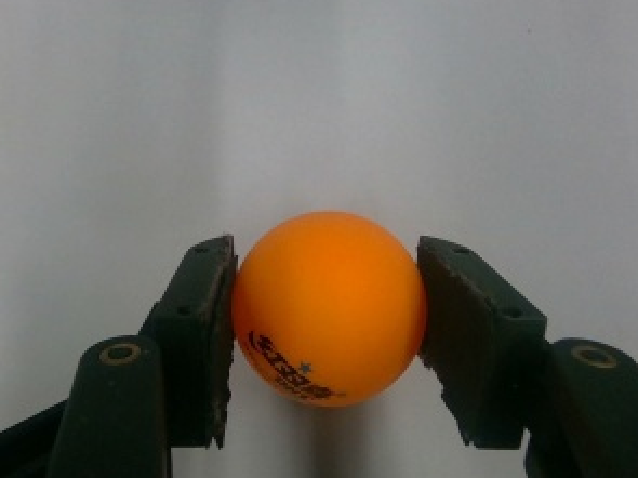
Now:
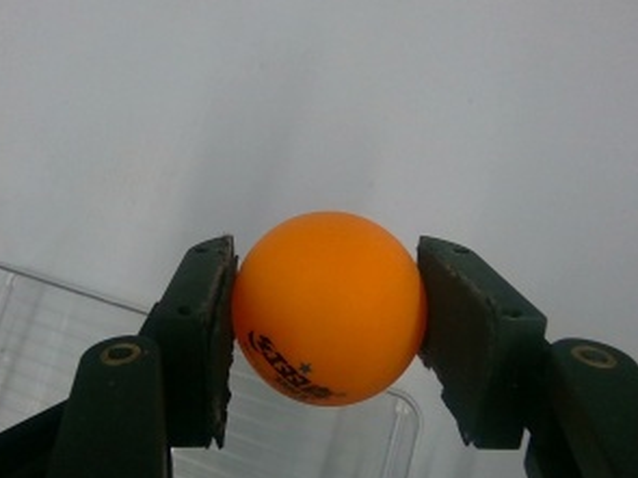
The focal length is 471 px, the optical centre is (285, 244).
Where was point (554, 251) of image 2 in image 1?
out of view
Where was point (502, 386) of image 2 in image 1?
on the gripper
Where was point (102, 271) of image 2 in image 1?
out of view
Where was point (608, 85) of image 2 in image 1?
hidden
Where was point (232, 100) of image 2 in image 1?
out of view
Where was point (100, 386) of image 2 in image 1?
on the gripper
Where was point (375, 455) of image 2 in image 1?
out of view
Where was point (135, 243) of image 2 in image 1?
out of view
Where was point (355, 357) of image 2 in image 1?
moved
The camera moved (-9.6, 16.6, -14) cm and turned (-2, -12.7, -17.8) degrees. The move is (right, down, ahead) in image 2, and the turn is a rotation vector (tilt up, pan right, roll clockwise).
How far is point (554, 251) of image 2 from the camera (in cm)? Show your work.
In image 1: out of view, so can't triangulate
Estimated depth ~ 24.2 cm
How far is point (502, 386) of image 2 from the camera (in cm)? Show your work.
In image 1: it moves with the camera, so can't triangulate
Estimated depth ~ 7.0 cm
